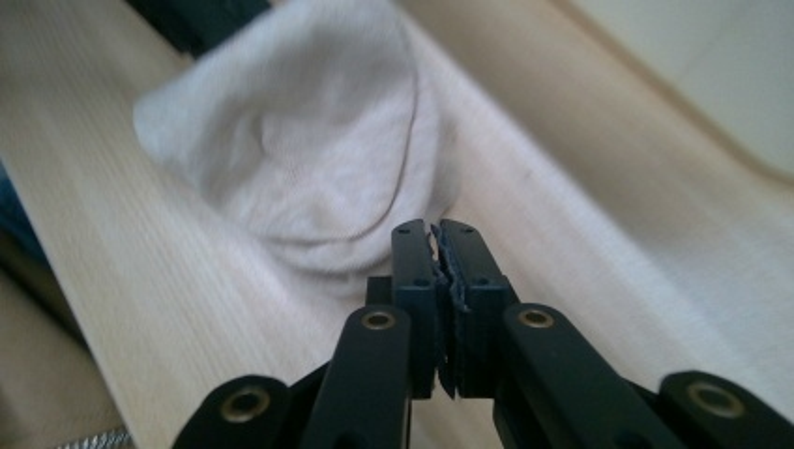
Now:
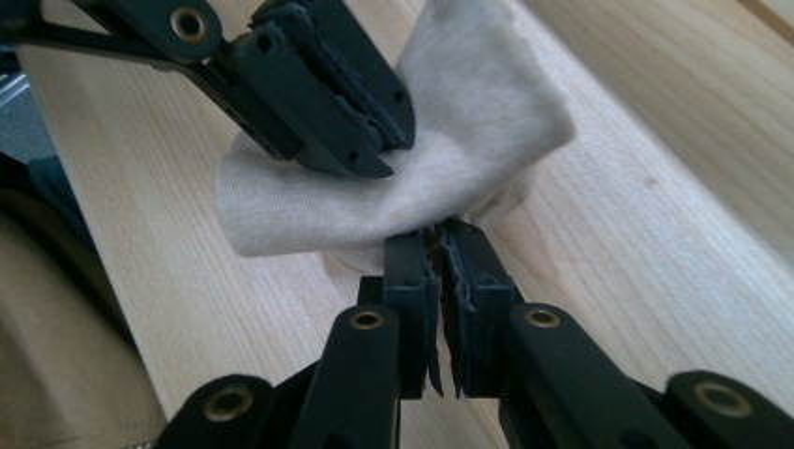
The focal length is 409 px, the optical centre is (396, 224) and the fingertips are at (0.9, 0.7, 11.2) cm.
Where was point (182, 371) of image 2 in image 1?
[132, 363]
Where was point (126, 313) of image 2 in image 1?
[77, 313]
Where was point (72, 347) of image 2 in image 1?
[24, 350]
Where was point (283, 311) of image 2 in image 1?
[227, 304]
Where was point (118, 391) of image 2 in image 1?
[72, 387]
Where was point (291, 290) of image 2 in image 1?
[231, 284]
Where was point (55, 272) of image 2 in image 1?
[6, 283]
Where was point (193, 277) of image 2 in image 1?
[142, 278]
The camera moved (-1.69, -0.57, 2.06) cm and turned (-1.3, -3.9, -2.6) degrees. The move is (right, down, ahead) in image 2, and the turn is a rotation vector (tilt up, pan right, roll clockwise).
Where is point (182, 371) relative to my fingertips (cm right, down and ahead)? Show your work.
In image 1: (132, 363)
Lens distortion: small
Corrected for the turn = (132, 363) rotated by (1.3, 3.9, 2.6) degrees = (166, 336)
Disparity in y = 336 - 371 = -35 px
Pixels from centre = 336 - 224 = 112 px
Depth = (focal length × move down - pixels from centre × move ahead) / disparity = (409 × (-0.57) - 112 × 2.06) / (-35) = (-233.13 - 230.72) / (-35) = -463.85 / (-35) = 13.3 cm
Right of the camera = (x - centre x) × depth / focal length = (182 - 396) × 13.3 / 409 = -7.0 cm
Down from the camera = (y - centre y) × depth / focal length = (371 - 224) × 13.3 / 409 = 4.8 cm
From the fingertips = (right, down, depth) - fingertips = (-7.0, 4.8, 13.3) - (0.9, 0.7, 11.2) = (-7.9, 4.1, 2.1) cm
Between the fingers? no
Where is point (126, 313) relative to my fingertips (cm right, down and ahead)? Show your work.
In image 1: (77, 313)
Lens distortion: small
Corrected for the turn = (77, 313) rotated by (1.3, 3.9, 2.6) degrees = (118, 286)
Disparity in y = 286 - 313 = -27 px
Pixels from centre = 286 - 224 = 62 px
Depth = (focal length × move down - pixels from centre × move ahead) / disparity = (409 × (-0.57) - 62 × 2.06) / (-27) = (-233.13 - 127.72) / (-27) = -360.85 / (-27) = 13.4 cm
Right of the camera ≈ -9.0 cm
Down from the camera ≈ 3.0 cm
From the fingertips = (right, down, depth) - fingertips = (-9.0, 3.0, 13.4) - (0.9, 0.7, 11.2) = (-9.9, 2.3, 2.2) cm
Between the fingers? no
